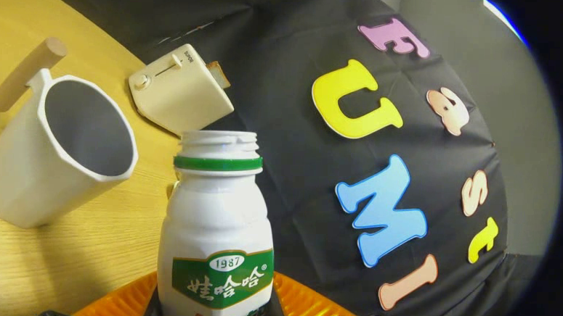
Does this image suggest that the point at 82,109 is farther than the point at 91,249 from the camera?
No

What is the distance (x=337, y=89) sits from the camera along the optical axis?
76.8 centimetres

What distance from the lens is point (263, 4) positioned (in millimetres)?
768

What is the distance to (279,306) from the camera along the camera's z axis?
92 millimetres

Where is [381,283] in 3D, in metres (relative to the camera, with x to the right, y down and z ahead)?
(0.376, 0.460, 0.655)

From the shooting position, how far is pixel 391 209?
0.701 meters

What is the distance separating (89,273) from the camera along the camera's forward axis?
0.408ft

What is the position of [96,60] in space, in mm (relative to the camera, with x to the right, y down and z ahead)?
(-337, -238, 324)

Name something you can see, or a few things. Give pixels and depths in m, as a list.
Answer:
- white uncapped plastic bottle (216, 250): 0.080 m

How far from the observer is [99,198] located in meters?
0.195

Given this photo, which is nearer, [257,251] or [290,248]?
[257,251]

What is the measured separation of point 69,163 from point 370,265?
32.16 inches

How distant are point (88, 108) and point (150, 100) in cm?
31.3

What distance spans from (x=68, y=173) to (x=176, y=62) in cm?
38.8

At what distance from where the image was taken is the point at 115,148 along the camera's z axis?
117 millimetres

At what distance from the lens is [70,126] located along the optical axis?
106mm

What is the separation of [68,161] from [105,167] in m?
0.045

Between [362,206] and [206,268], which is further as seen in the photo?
[362,206]
